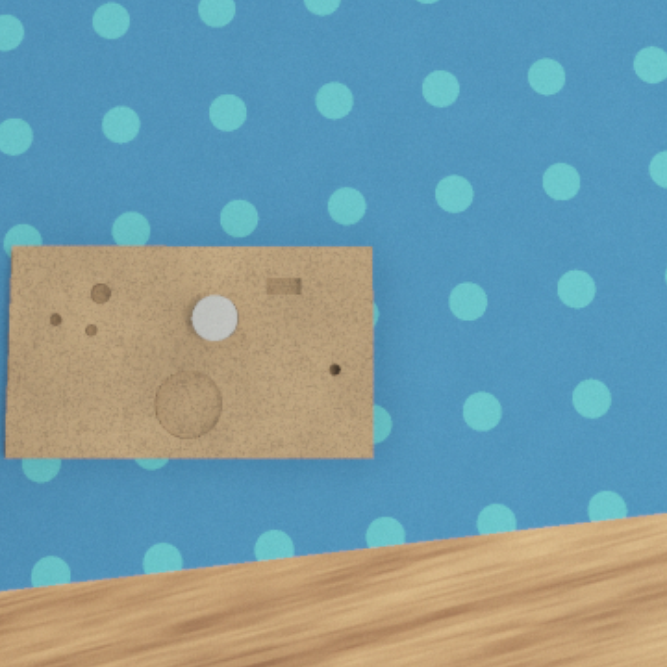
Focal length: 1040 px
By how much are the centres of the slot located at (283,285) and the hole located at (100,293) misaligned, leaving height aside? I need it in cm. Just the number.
8.0
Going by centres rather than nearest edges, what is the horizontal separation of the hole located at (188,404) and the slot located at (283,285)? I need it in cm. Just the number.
6.5
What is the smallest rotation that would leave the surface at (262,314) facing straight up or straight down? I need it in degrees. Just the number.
0
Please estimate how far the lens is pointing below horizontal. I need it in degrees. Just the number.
89
